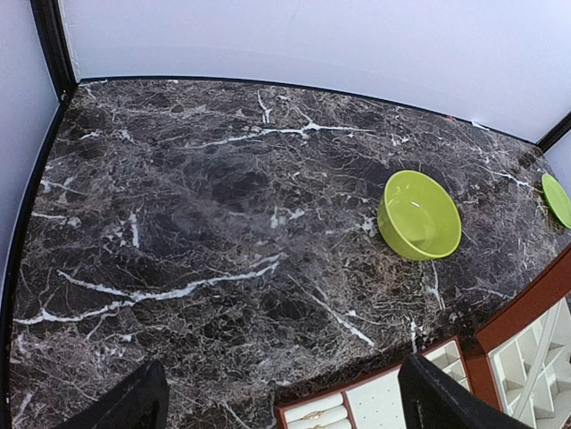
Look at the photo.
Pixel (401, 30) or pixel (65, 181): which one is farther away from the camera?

pixel (401, 30)

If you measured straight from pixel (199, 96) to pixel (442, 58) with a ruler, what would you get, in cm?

42.5

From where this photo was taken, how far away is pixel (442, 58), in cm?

44.8

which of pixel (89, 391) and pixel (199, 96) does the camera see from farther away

pixel (199, 96)

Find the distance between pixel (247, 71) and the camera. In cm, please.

45.4

